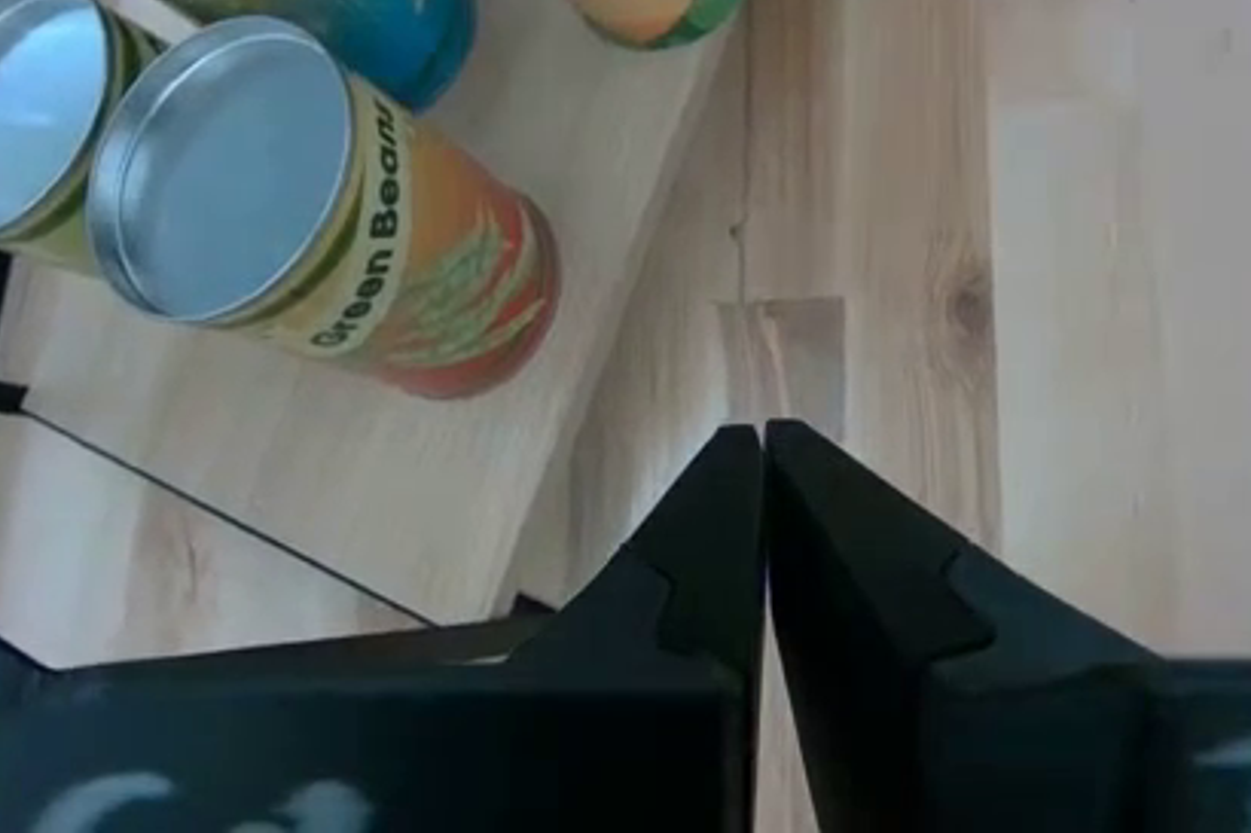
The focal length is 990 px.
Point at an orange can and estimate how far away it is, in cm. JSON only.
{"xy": [300, 224], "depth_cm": 19.3}
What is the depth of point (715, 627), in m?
0.06
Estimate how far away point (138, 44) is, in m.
0.23
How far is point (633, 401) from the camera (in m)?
0.32
